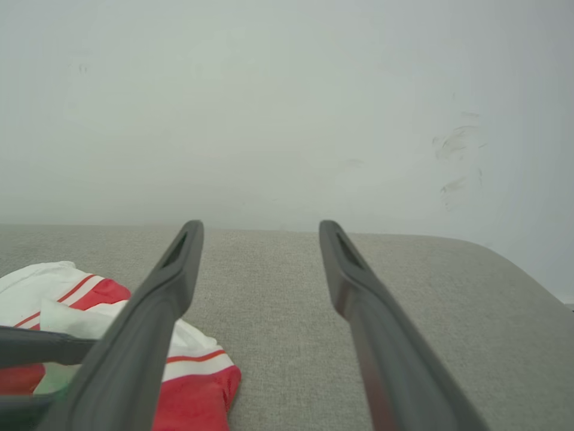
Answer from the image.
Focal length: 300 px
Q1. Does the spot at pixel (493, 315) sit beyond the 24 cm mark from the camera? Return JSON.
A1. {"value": true}

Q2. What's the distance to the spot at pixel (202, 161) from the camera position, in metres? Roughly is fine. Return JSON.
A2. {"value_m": 0.60}

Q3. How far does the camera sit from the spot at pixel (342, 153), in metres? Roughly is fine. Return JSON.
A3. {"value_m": 0.60}

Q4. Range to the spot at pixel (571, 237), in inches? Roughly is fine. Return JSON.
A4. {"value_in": 27}

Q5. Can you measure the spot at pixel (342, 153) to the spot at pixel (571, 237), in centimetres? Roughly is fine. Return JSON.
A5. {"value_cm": 57}

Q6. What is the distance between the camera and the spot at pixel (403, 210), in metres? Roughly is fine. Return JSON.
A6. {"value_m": 0.66}

